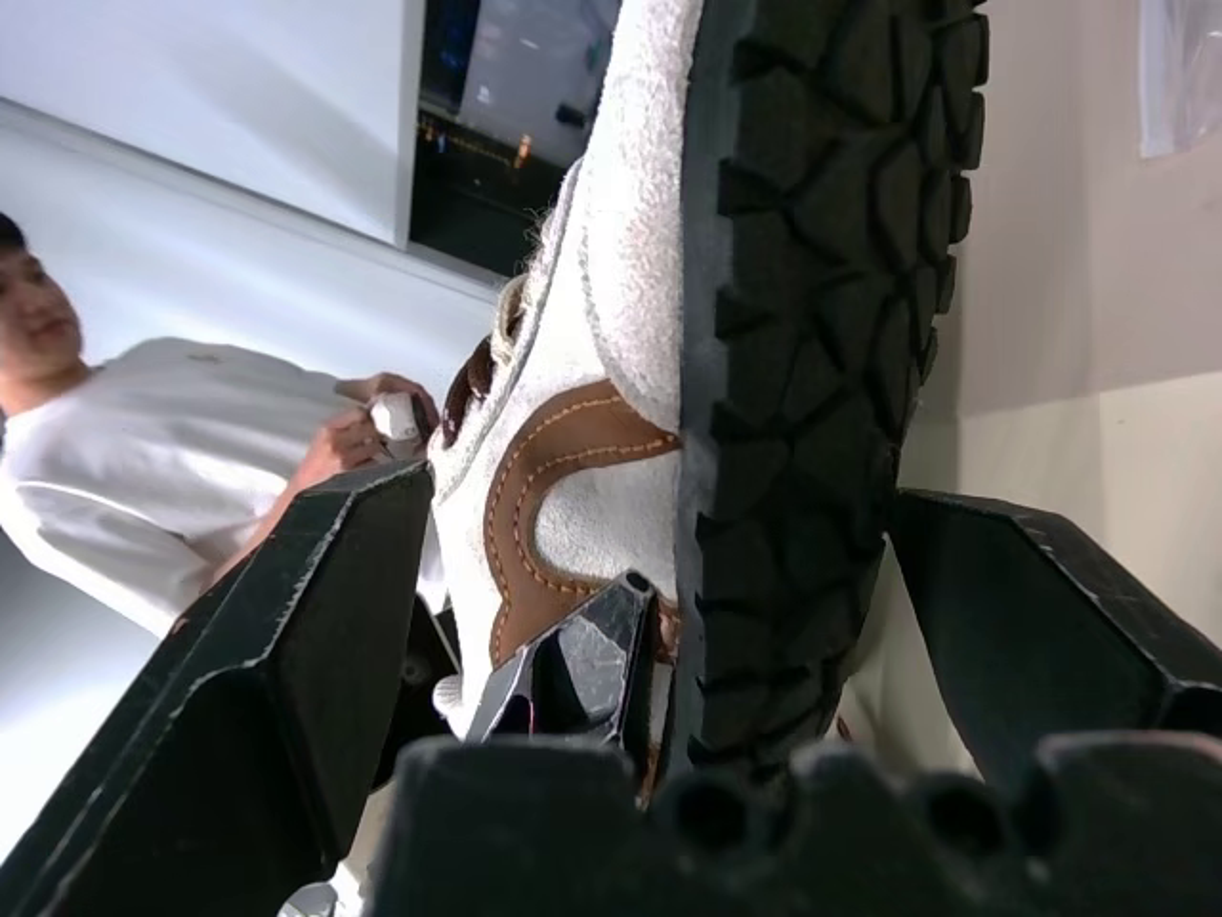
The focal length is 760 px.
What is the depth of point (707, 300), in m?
0.080
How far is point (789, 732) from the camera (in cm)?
10.3
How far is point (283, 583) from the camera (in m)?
0.065
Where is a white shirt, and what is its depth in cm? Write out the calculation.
Location: (138, 478)
Edges: (77, 388), (255, 526)
Size in the image = √((255 − 77)² + (526 − 388)²) = 225 px
Physical size ≈ 30.0 cm
Depth = focal length × physical size / size in the image = 760 × 30.0 / 225 = 101.3 cm
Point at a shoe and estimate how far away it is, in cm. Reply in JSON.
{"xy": [680, 409], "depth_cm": 8.8}
